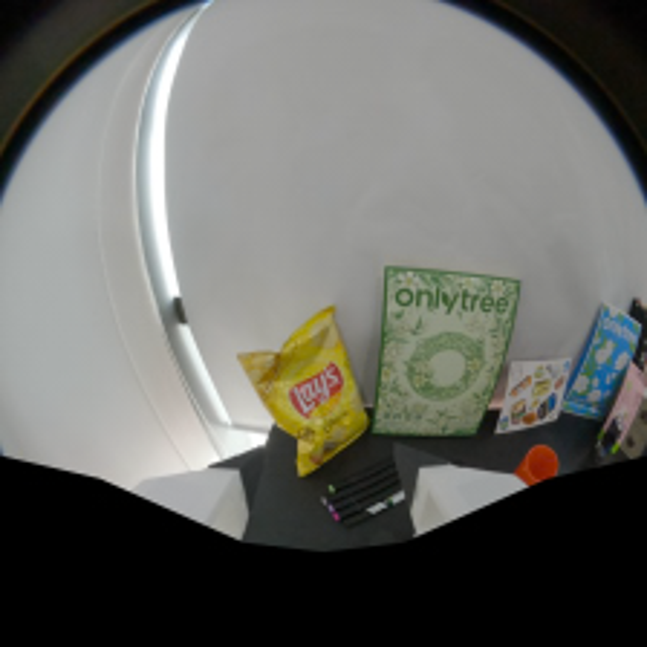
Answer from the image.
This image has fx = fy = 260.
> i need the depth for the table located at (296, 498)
I'd say 31.8 centimeters.
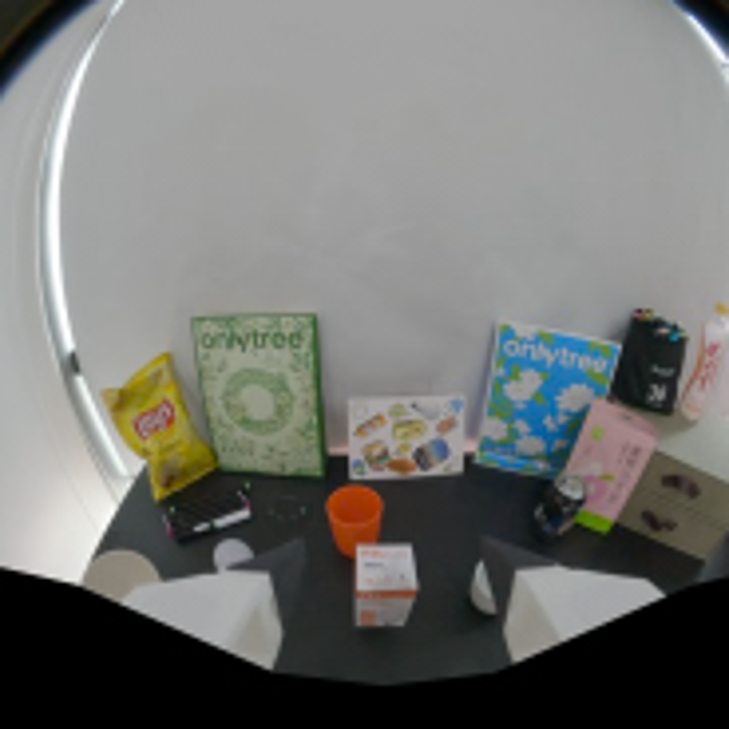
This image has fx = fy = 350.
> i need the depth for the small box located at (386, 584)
I'd say 29.2 centimeters.
